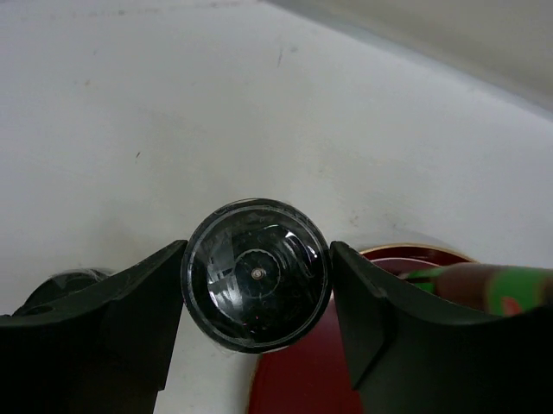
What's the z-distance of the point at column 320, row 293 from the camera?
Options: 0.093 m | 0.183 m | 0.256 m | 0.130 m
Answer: 0.093 m
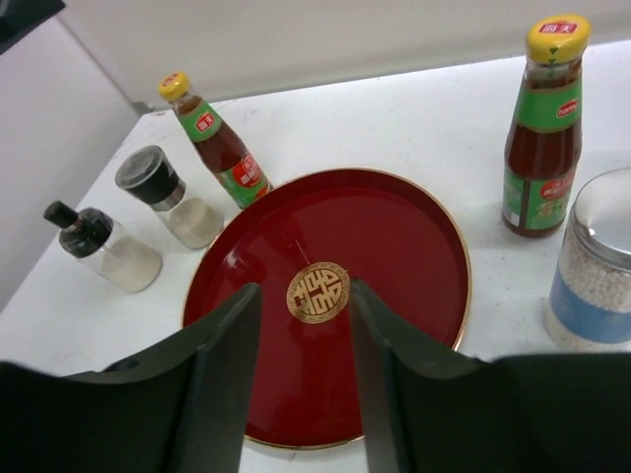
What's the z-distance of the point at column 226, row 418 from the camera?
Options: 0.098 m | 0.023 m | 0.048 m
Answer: 0.098 m
